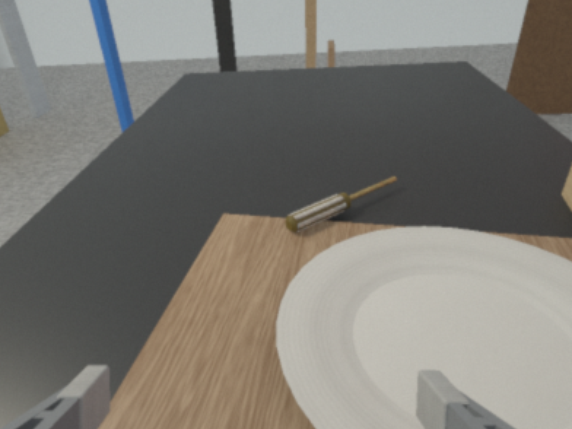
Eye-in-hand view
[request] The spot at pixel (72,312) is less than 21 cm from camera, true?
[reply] No.
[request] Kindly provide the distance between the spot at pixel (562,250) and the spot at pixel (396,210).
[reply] 13.3 cm.
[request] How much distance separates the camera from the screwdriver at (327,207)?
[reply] 39.1 cm.
